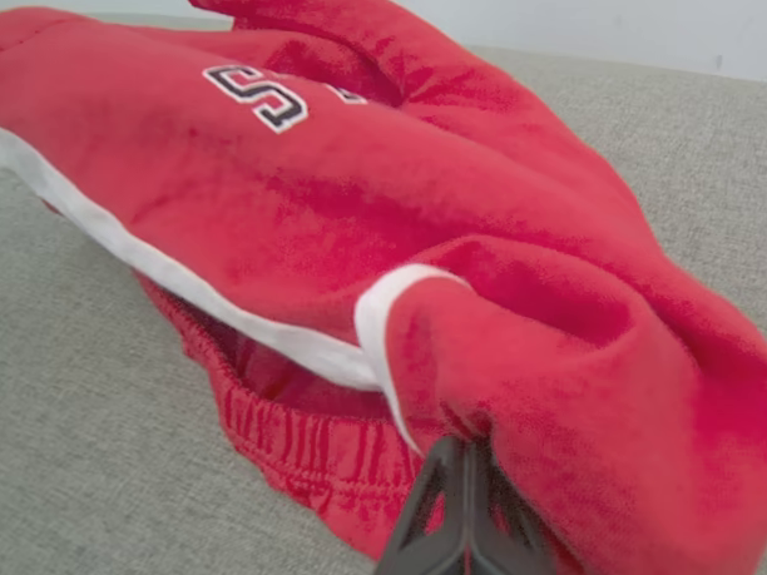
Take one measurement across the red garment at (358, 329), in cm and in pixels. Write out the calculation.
True span ≈ 11.2 cm
Opposite edges: (237, 447), (567, 129)
Span in the image = √((567 − 237)² + (447 − 129)²) = 458 px
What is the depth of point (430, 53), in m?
0.17
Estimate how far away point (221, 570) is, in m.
0.14
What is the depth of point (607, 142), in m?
0.24
